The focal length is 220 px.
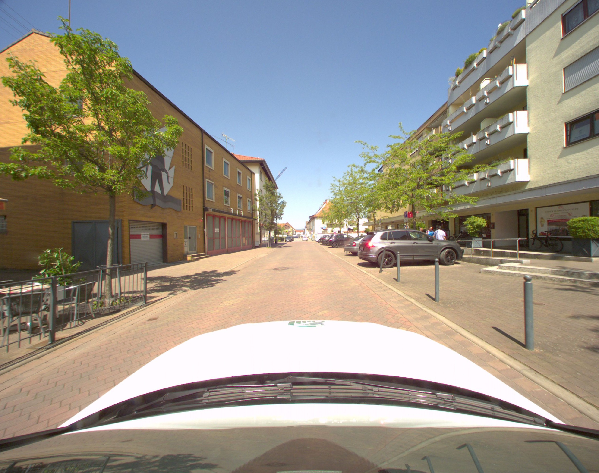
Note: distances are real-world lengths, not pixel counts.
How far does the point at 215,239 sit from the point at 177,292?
13616 mm

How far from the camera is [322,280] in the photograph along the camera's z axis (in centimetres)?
754

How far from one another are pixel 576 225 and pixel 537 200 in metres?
5.27

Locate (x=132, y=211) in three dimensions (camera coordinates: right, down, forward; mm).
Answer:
(-8434, -1255, 11493)

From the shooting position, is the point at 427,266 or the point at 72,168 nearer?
the point at 72,168

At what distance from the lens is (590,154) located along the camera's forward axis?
9.92 meters

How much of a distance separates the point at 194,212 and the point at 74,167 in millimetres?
12368

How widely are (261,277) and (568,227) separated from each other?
37.2ft

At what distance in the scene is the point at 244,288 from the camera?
22.9ft

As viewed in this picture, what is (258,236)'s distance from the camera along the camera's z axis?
31.1 meters

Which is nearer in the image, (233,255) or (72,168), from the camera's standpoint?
(72,168)

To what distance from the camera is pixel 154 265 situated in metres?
12.9

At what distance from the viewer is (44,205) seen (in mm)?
11533

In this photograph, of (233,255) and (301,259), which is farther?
(233,255)

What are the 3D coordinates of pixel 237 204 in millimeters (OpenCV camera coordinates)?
(-6864, -3519, 24861)

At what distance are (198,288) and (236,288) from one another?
1.47 metres

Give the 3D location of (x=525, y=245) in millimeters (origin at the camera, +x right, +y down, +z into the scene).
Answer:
(12605, 508, 12313)

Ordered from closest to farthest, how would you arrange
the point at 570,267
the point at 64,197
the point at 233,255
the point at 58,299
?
1. the point at 58,299
2. the point at 570,267
3. the point at 64,197
4. the point at 233,255

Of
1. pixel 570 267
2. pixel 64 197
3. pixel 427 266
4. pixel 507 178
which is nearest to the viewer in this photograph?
pixel 570 267

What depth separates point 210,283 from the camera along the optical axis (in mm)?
8317

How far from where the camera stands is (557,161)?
11.2 m

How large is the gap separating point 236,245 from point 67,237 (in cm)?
1396

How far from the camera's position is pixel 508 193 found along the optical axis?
1404 cm
